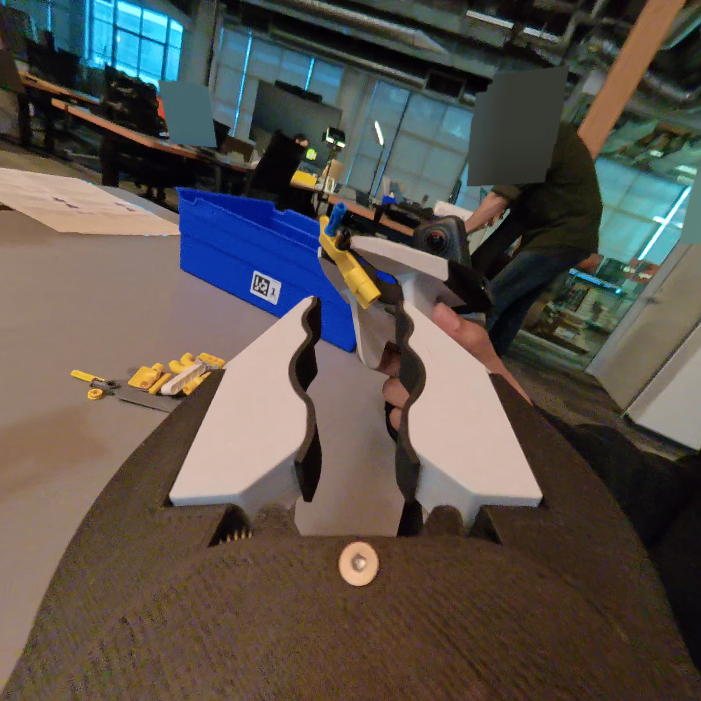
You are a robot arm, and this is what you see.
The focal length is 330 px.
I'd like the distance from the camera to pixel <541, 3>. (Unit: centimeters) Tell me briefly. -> Pixel <541, 3> lies at roughly 296.7 centimeters from the camera.
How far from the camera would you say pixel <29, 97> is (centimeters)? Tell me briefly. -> In camera coordinates, pixel <29, 97> has a depth of 333.1 centimeters.
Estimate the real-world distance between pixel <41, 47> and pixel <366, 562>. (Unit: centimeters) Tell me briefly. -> The 3D distance between pixel <41, 47> and pixel <366, 562> comes to 596.4 centimeters.
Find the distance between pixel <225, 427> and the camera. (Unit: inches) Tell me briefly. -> Along the camera's viewing axis, pixel <225, 427> is 3.1 inches out.
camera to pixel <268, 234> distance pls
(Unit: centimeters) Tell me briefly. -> The z-distance from the camera to pixel <268, 234> is 37.7 centimeters.
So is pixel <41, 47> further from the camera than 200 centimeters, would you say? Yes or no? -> Yes.
